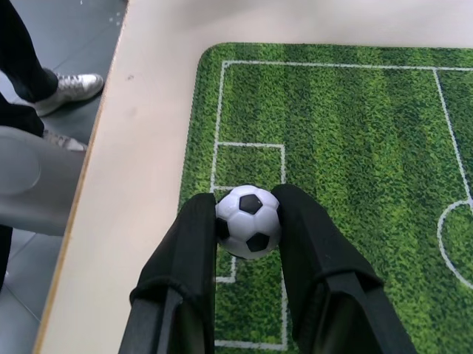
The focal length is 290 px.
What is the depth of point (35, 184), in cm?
26.3
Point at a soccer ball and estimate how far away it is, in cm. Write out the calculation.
Location: (248, 226)
Edges: (246, 185), (249, 259)
Apparent size = √((249 - 246)² + (259 - 185)²) = 74 px
True size ≈ 2.2 cm
Distance from the camera = focal length · true size / apparent size = 290 · 2.2 / 74 = 8.6 cm
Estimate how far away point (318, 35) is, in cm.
15.4
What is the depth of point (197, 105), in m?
0.139
